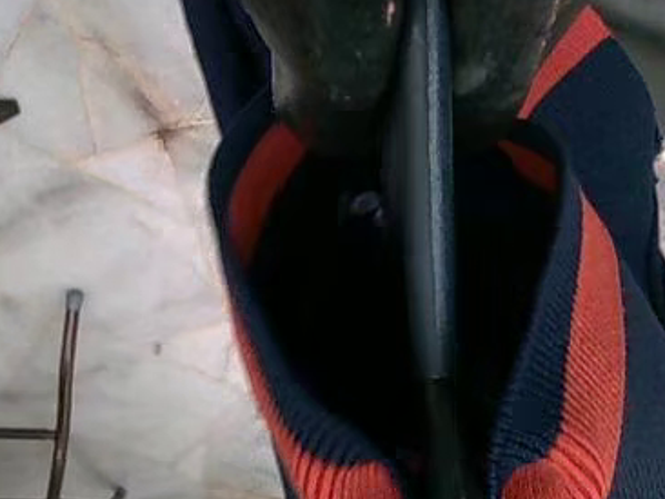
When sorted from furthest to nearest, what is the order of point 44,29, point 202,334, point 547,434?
point 202,334
point 44,29
point 547,434

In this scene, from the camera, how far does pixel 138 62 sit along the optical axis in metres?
0.88

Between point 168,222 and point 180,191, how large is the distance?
2.38 inches

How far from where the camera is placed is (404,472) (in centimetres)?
7.8

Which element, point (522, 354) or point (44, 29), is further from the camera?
point (44, 29)

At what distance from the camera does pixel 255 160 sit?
103 mm

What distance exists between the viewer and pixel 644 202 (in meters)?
0.14

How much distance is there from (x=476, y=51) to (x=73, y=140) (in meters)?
0.96

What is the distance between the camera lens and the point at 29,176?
98.5 cm

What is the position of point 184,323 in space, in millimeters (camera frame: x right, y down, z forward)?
(-243, 121, 1206)

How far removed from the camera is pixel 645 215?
0.14 metres

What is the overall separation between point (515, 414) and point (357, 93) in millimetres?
36

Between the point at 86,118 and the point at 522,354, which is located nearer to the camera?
the point at 522,354

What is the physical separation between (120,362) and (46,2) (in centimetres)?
65.0

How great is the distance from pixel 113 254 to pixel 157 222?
0.10 metres

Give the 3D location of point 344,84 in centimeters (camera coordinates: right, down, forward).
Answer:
(0.1, -1.7, 7.2)

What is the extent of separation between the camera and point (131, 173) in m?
0.99

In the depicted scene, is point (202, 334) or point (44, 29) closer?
point (44, 29)

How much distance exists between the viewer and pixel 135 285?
3.739ft

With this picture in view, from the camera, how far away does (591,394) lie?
8.4cm

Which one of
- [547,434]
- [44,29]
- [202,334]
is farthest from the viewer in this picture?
[202,334]

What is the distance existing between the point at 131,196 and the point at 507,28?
1000 mm

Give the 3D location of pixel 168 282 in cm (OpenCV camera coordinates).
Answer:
(-25.6, 4.9, 113.8)
